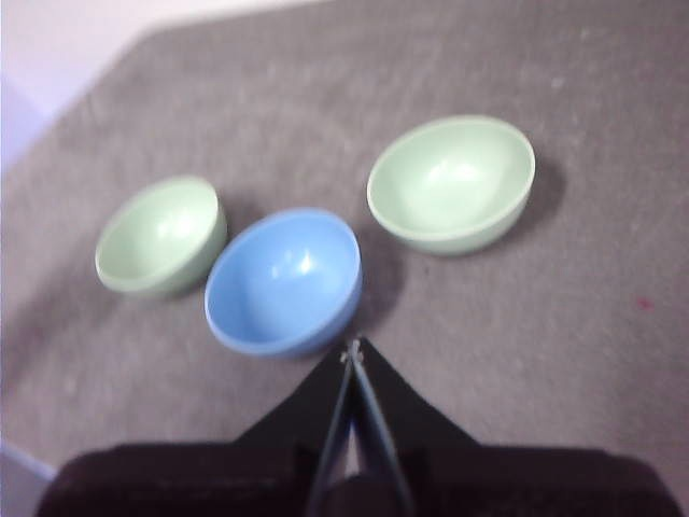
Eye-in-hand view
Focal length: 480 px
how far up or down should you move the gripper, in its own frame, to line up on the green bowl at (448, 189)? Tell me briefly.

Shift 3.3 cm down.

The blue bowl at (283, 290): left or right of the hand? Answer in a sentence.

With the gripper as reference, the blue bowl at (283, 290) sits to the left.

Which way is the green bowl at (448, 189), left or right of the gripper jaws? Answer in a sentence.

Measured against the claw, the green bowl at (448, 189) lies right.

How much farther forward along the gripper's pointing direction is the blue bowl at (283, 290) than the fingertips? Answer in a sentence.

The blue bowl at (283, 290) lies ahead of the gripper tips, along the gripper axis, by 29.0 cm.

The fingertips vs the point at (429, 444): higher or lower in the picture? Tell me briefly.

In the picture, the fingertips appear higher than the point at (429, 444).

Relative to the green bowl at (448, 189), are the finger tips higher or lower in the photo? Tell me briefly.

The finger tips are lower in the photo.

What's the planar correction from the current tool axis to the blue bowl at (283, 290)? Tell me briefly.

The gripper should go 6.3 cm left and 11.8 cm down.

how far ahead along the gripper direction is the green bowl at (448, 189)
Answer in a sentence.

The remaining forward travel before the fingers are even with the green bowl at (448, 189) is 33.2 cm.

